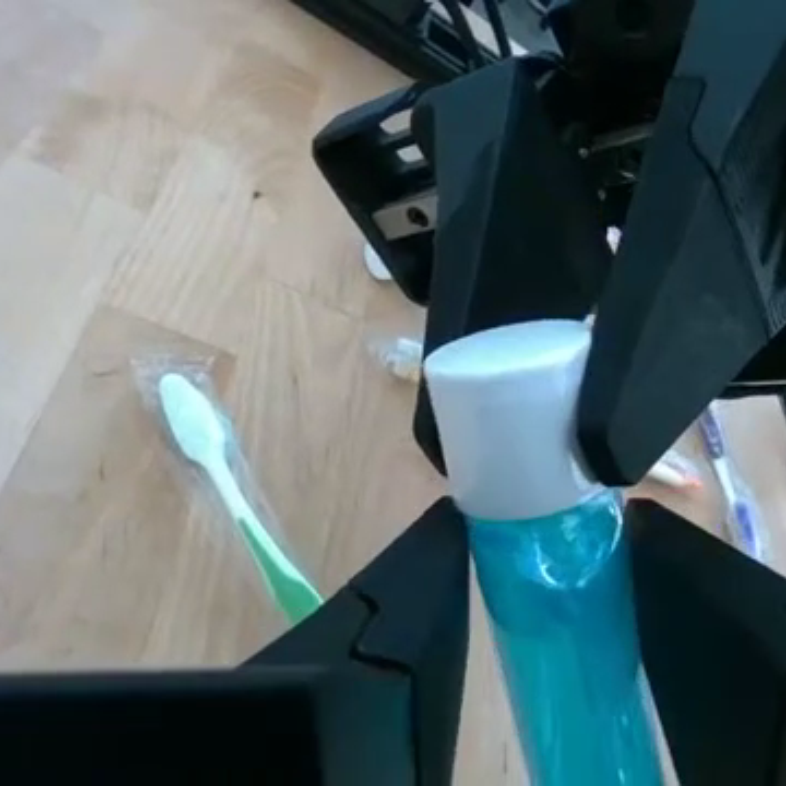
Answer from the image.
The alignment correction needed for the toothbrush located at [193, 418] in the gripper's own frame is 100 millimetres to the left and 25 millimetres down.
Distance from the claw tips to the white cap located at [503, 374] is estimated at 35 millimetres.
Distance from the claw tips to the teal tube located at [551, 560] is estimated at 21 millimetres.
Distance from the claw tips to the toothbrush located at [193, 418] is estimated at 149 millimetres.
